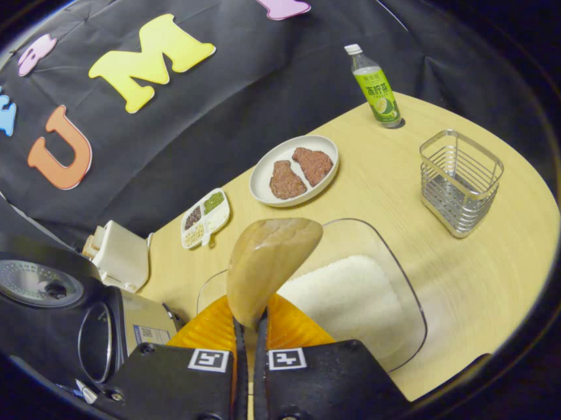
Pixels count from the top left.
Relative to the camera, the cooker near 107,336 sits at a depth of 5.7 inches.
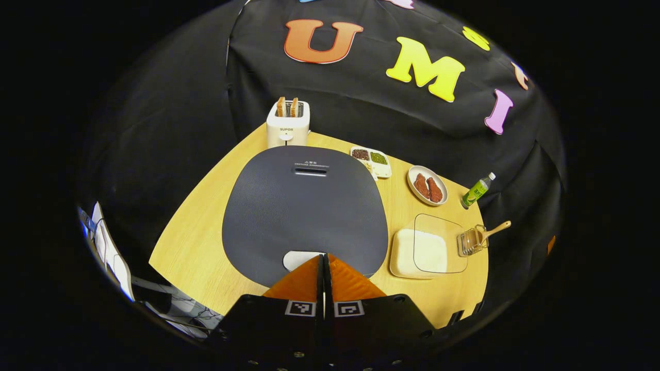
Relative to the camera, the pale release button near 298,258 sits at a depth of 5.7 inches.
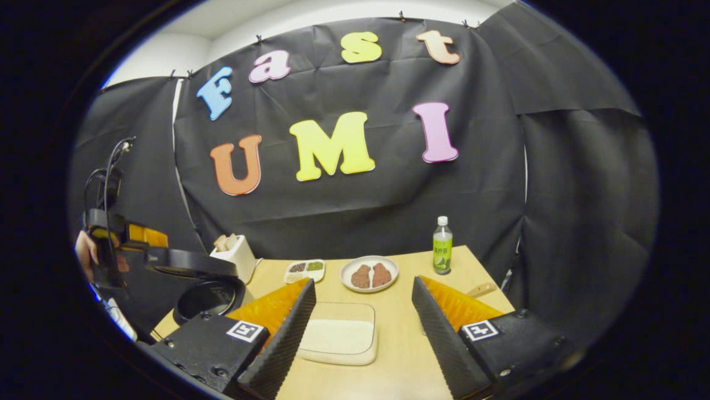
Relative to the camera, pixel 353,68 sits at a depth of 29.8 inches.
